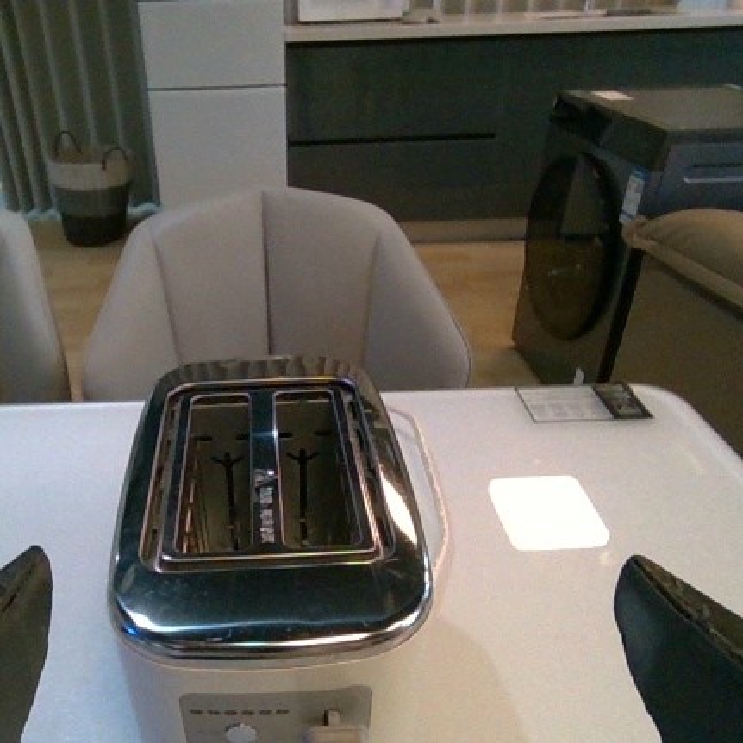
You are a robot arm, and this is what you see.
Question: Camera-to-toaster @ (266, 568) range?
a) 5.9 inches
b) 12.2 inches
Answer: b

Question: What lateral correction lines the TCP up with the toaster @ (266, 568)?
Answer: 0.5 inches left.

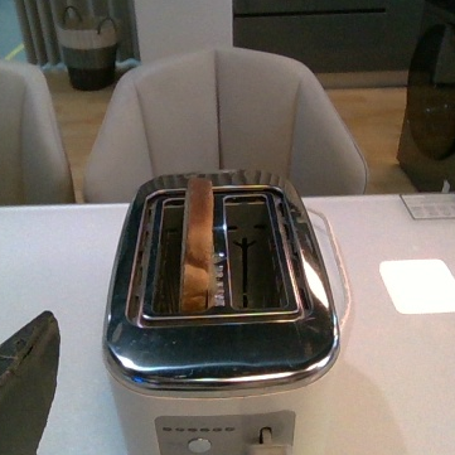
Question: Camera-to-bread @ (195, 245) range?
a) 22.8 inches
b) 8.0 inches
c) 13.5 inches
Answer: c

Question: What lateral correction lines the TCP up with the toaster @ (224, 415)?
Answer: 0.3 inches left.

